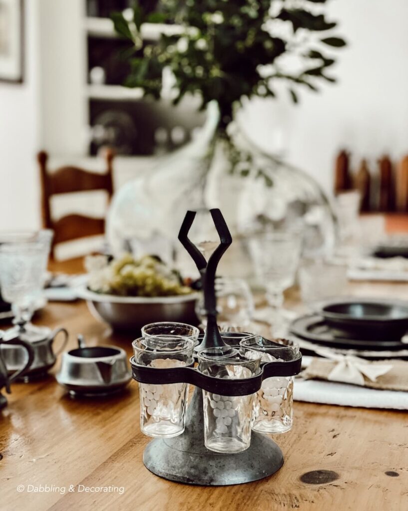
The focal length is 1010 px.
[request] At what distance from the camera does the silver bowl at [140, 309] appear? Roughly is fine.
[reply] That's 1.45 m.
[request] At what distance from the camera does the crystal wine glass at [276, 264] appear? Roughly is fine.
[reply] That's 1.53 m.
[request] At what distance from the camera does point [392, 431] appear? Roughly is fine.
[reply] That's 1.14 m.
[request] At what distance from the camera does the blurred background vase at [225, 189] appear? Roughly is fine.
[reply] That's 1.92 m.
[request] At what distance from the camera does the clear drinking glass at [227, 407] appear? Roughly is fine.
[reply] That's 1.01 m.
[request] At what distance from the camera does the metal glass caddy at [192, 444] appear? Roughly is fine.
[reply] That's 1.04 m.
